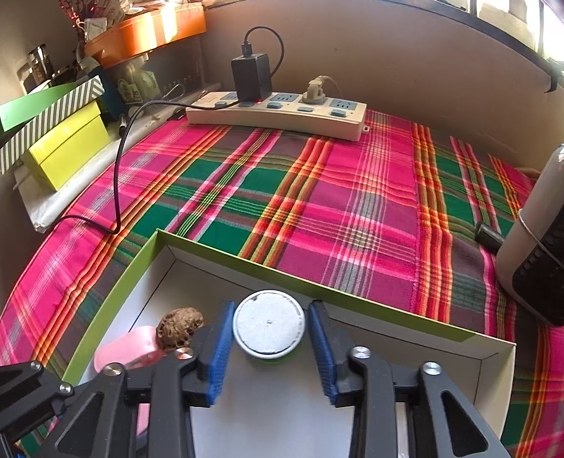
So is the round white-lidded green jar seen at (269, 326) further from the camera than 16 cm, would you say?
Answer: No.
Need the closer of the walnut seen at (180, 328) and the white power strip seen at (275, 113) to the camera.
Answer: When the walnut seen at (180, 328) and the white power strip seen at (275, 113) are compared by distance to the camera, the closer is the walnut.
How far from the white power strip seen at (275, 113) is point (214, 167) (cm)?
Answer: Between point (214, 167) and the white power strip seen at (275, 113), the distance is 10.4 cm.
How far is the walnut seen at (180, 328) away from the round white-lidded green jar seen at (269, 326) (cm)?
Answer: The segment joining the walnut seen at (180, 328) and the round white-lidded green jar seen at (269, 326) has a length of 4.8 cm.
